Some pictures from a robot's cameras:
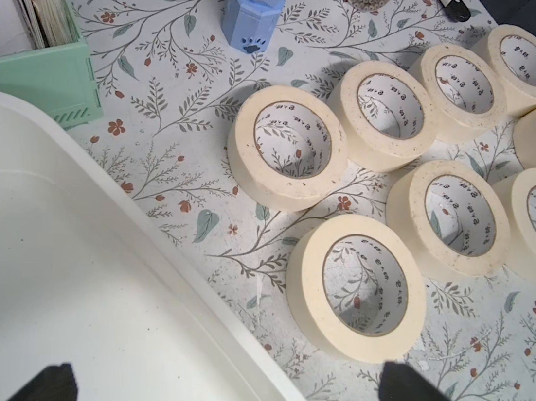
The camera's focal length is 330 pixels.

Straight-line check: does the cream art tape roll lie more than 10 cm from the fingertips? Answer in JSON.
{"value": true}

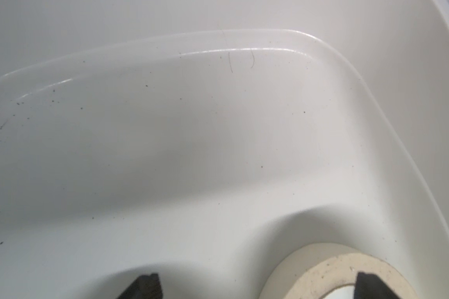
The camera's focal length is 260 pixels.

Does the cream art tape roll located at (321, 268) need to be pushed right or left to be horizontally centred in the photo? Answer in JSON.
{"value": "left"}

